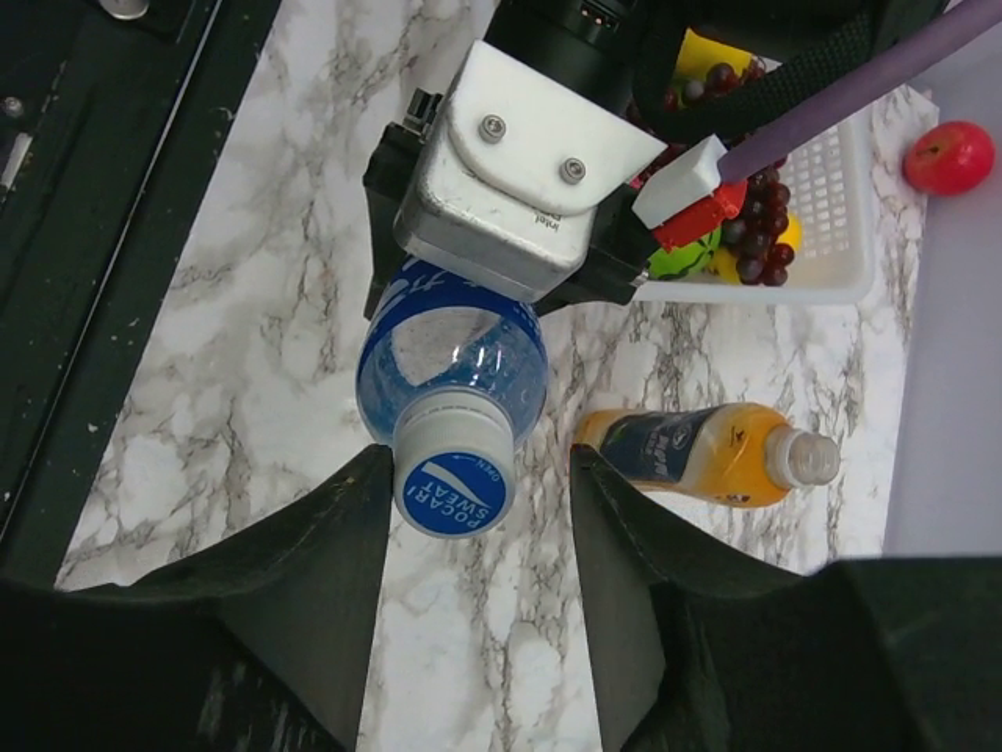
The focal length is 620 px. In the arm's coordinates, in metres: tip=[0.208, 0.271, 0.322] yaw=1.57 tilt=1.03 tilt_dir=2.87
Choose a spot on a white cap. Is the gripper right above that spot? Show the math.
White cap: at (454, 439)
Spot straight below the gripper: (480, 460)
Error right in the picture ≈ -0.008 m
Error up in the picture ≈ 0.005 m
Picture right, in the arm's axes = (cos(yaw), sin(yaw)) = (cos(1.57), sin(1.57)) = (0.001, 1.000)
Picture up, in the arm's axes = (-sin(yaw), cos(yaw)) = (-1.000, 0.001)
Move = error right × picture right + error up × picture up = -0.008 × (0.001, 1.000) + 0.005 × (-1.000, 0.001) = (-0.005, -0.008) m
Target = tip + move = (0.208, 0.271) + (-0.005, -0.008) = (0.203, 0.263) m
Distance to move = √((-0.005)² + (-0.008)²) = 0.009 m
Lined up (within 0.02 m)? 0.009 < 0.02, so yes
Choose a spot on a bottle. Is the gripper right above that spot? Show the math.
Bottle: at (450, 379)
Spot straight below the gripper: (480, 460)
Error right in the picture ≈ -0.001 m
Error up in the picture ≈ 0.022 m
Picture right, in the arm's axes = (cos(yaw), sin(yaw)) = (cos(1.57), sin(1.57)) = (0.001, 1.000)
Picture up, in the arm's axes = (-sin(yaw), cos(yaw)) = (-1.000, 0.001)
Move = error right × picture right + error up × picture up = -0.001 × (0.001, 1.000) + 0.022 × (-1.000, 0.001) = (-0.022, -0.001) m
Target = tip + move = (0.208, 0.271) + (-0.022, -0.001) = (0.186, 0.270) m
Distance to move = √((-0.022)² + (-0.001)²) = 0.022 m
Lined up (within 0.02 m)? 0.022 ≥ 0.02, so no
